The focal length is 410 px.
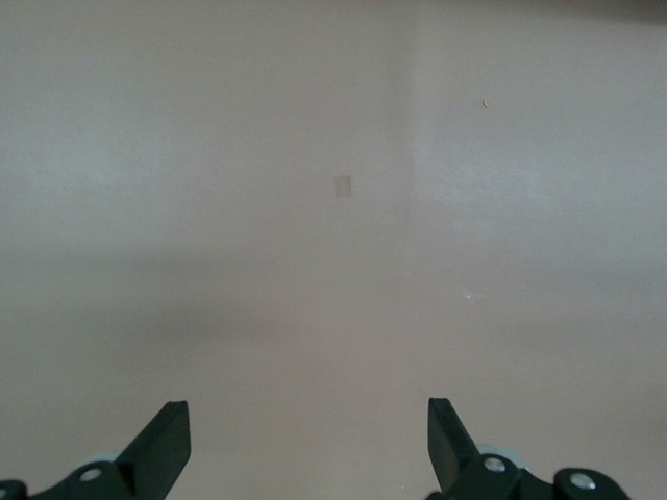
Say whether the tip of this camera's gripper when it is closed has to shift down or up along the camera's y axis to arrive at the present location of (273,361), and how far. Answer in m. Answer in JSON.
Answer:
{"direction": "down", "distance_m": 0.097}

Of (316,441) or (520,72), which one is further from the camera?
(316,441)

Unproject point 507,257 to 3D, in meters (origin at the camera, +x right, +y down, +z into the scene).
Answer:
(0.249, 0.005, 0.588)

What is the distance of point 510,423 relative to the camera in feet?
2.036

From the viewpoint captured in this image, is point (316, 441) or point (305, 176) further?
point (316, 441)

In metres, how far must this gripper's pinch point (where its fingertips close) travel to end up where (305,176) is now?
0.438

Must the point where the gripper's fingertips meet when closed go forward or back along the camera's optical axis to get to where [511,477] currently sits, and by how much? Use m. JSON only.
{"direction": "back", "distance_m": 0.065}

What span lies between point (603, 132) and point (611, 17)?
153 mm

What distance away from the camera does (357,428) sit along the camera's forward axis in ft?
2.019

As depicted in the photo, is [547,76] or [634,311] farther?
[634,311]

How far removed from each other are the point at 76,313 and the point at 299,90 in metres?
0.450

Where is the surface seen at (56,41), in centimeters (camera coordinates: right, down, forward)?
(-37.2, -28.4, 53.3)

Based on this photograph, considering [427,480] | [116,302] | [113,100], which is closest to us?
[113,100]

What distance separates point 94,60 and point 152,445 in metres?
0.590

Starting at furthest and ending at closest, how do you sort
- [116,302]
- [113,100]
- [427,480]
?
1. [427,480]
2. [116,302]
3. [113,100]

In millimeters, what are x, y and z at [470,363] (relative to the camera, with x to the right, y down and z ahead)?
(202, 164, 607)

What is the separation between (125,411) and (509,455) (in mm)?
591

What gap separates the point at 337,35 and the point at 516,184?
32.4 centimetres

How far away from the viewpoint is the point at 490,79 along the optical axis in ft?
1.823

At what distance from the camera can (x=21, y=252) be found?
22.29 inches

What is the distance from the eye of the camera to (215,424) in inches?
23.94

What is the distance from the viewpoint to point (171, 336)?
58.9 cm

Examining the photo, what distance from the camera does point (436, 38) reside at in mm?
546

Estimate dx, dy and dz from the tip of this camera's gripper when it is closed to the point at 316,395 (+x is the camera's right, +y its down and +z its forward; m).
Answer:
(-0.020, 0.150, 0.443)

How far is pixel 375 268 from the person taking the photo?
585 mm

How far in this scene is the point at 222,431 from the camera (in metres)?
0.610

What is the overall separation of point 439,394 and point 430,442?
1.649ft
